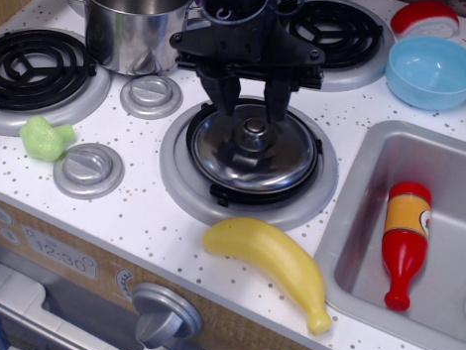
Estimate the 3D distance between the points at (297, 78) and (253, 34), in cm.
5.3
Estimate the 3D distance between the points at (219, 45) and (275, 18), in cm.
4.5
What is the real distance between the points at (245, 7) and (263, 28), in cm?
3.4
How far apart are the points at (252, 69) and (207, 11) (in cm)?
6.6
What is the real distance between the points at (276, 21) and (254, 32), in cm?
4.6
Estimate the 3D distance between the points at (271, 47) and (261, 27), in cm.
2.6
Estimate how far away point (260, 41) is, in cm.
36.7
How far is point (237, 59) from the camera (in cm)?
38.7
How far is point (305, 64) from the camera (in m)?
0.38
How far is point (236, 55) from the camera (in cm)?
38.3
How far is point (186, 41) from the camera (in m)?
0.40
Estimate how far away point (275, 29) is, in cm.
39.4
